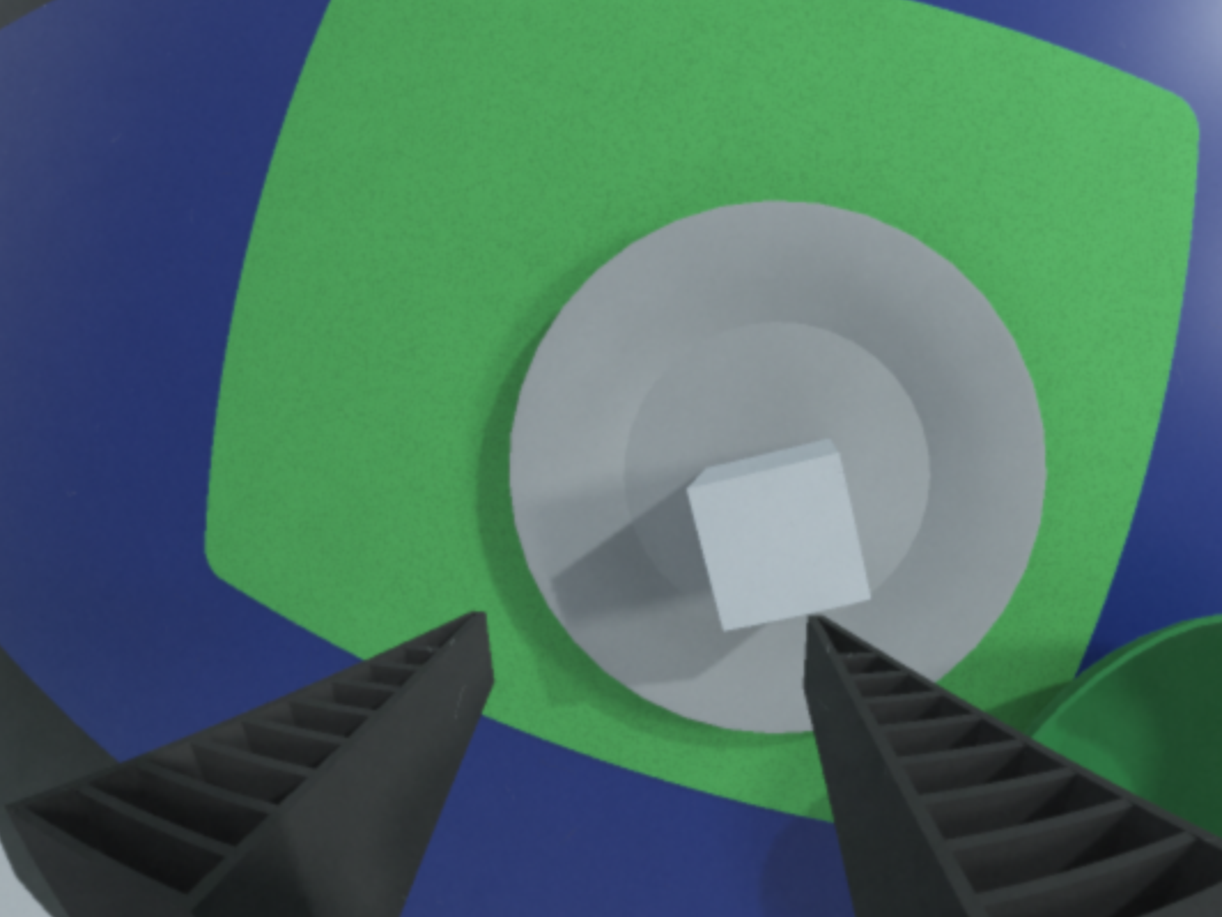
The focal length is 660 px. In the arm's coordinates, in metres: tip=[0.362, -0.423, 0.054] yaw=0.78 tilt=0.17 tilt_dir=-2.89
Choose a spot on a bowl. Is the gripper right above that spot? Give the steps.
Bowl: at (1200, 722)
Where the gripper would land: (702, 548)
Offset right in the image ≈ 0.243 m
Offset up in the image ≈ -0.113 m
Image right, in the arm's axes = (cos(yaw), sin(yaw)) = (cos(0.78), sin(0.78)) = (0.711, 0.703)
Image up, in the arm's axes = (-sin(yaw), cos(yaw)) = (-0.703, 0.711)
Move = offset right × image right + offset up × image up = 0.243 × (0.711, 0.703) + (-0.113) × (-0.703, 0.711) = (0.252, 0.090) m
Target = tip + move = (0.362, -0.423) + (0.252, 0.090) = (0.614, -0.333) m
Distance to move = √(0.252² + 0.090²) = 0.268 m
Lined up (within 0.02 m)? 0.268 ≥ 0.02, so no
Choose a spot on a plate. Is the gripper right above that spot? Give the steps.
Plate: at (763, 378)
Where the gripper would land: (702, 548)
Offset right in the image ≈ 0.018 m
Offset up in the image ≈ 0.055 m
Image right, in the arm's axes = (cos(yaw), sin(yaw)) = (cos(0.78), sin(0.78)) = (0.711, 0.703)
Image up, in the arm's axes = (-sin(yaw), cos(yaw)) = (-0.703, 0.711)
Move = offset right × image right + offset up × image up = 0.018 × (0.711, 0.703) + 0.055 × (-0.703, 0.711) = (-0.026, 0.052) m
Target = tip + move = (0.362, -0.423) + (-0.026, 0.052) = (0.336, -0.371) m
Distance to move = √((-0.026)² + 0.052²) = 0.058 m
Lined up (within 0.02 m)? 0.058 ≥ 0.02, so no
